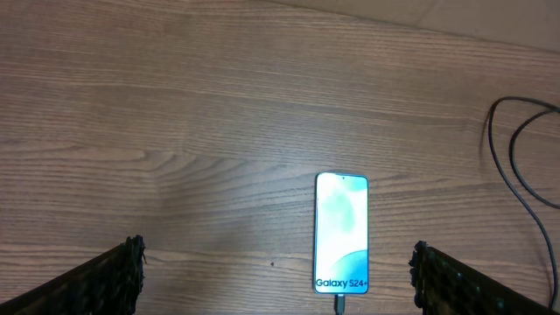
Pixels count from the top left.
At its longest, the phone measures roughly 157 mm.
Edge to edge, the phone spans 73 mm.
